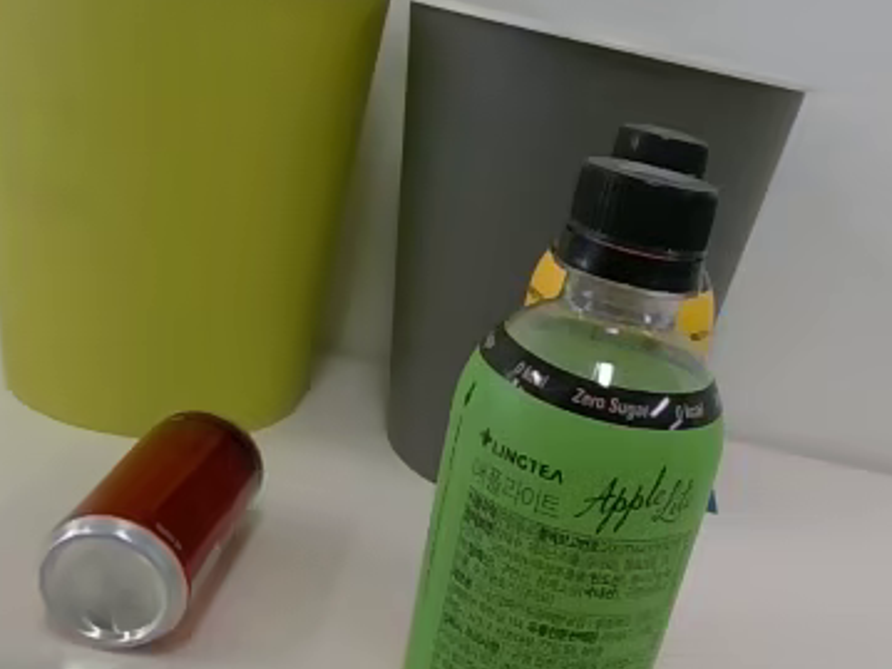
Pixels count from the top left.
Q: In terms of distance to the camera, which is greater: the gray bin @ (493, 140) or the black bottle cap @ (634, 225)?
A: the gray bin
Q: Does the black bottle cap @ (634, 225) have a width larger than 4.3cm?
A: no
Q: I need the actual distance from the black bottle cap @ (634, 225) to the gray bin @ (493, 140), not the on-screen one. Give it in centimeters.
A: roughly 25.0cm
